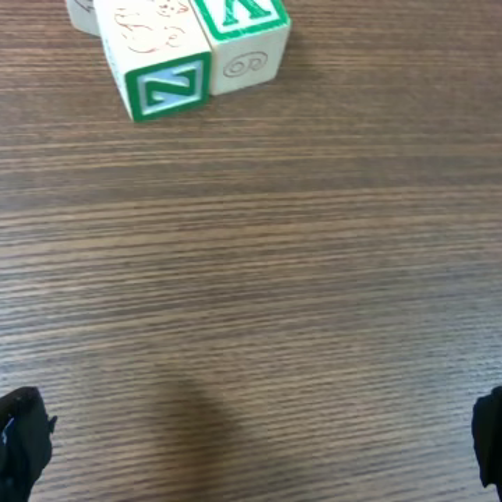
Distance from the jaw tips to the pale wooden cube at column 247, row 25 along the approach axis, in millimetres?
Answer:
101
How far is the pale wooden cube at column 247, row 25 displaced sideways from the gripper fingers, in millimetres? Use signs: + is left.
Answer:
6
